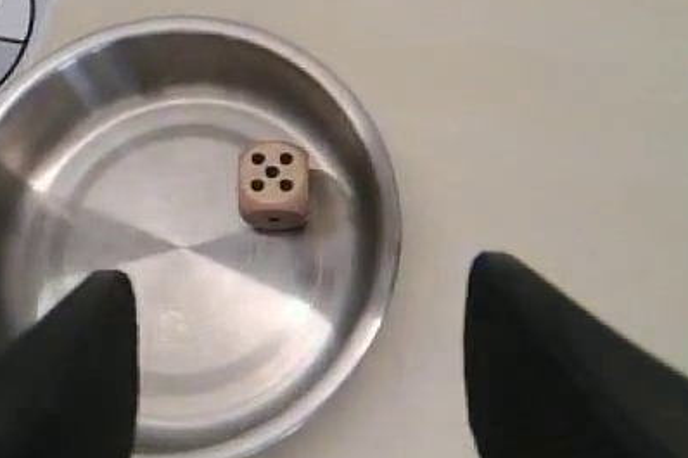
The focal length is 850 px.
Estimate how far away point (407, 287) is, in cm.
34.4
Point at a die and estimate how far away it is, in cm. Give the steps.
Location: (273, 168)
Edge pixels: (273, 142), (273, 230)
Size in the image = 230 - 142 = 88 px
Real size ≈ 3.7 cm
Distance = focal length × real size / size in the image = 850 × 3.7 / 88 = 35.7 cm
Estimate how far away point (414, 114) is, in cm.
37.7
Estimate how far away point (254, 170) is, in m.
0.34
